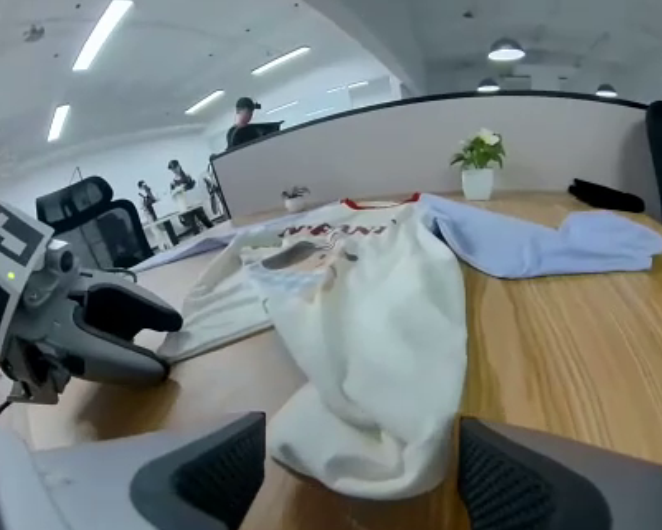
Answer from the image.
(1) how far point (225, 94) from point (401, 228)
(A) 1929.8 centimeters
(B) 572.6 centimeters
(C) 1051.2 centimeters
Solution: B
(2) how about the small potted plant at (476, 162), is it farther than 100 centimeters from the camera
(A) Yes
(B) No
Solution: B
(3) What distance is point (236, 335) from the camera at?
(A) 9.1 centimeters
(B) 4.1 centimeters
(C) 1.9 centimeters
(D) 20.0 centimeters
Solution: D
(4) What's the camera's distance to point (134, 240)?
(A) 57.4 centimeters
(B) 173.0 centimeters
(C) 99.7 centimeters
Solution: C
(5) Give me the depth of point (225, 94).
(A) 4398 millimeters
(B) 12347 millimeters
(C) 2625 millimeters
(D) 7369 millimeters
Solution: A
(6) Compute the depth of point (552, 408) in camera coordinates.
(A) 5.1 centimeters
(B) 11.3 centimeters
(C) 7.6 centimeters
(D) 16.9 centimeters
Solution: C
